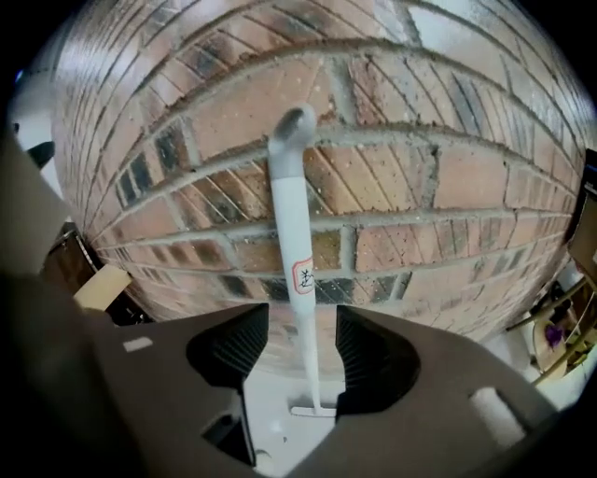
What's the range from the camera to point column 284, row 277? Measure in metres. Around 0.152 metres.
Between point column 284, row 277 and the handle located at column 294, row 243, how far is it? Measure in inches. Around 2.8 inches.
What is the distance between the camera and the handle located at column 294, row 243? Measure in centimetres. Around 9.6 centimetres.
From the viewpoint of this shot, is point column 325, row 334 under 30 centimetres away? Yes.
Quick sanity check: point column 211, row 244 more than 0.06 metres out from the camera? Yes.
